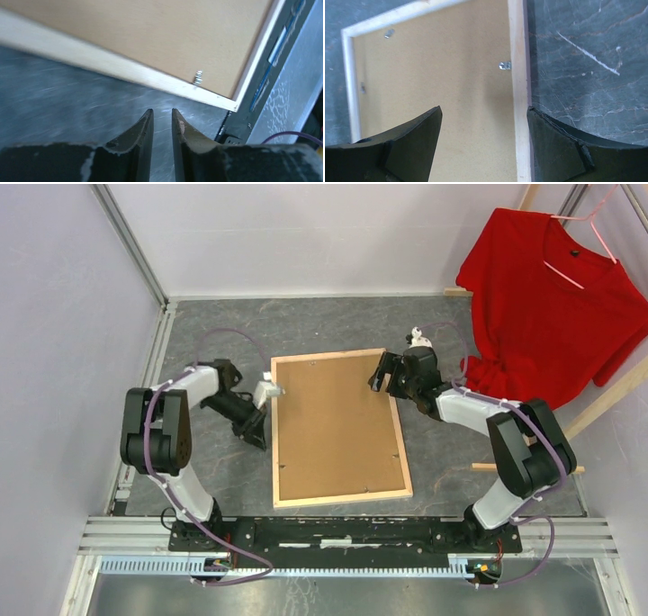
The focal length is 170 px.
How much left-right adjustment before the fingers are lined up with the hardboard at pixel 439,68 (inches)? Digits only. Positive means left.
+2.5
Going 8 inches along the direction the fingers point: short of the hardboard at pixel 439,68 still? Yes or no?
no
